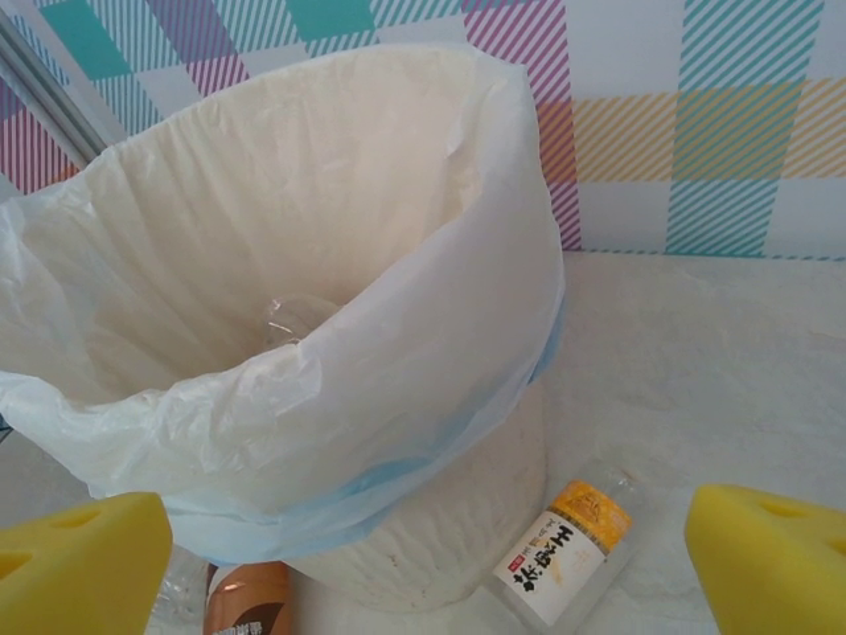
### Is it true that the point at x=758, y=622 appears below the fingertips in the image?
yes

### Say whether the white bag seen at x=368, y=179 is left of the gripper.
yes

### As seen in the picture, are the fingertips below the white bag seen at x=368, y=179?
yes

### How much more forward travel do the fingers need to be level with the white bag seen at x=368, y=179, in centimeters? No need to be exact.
about 31cm

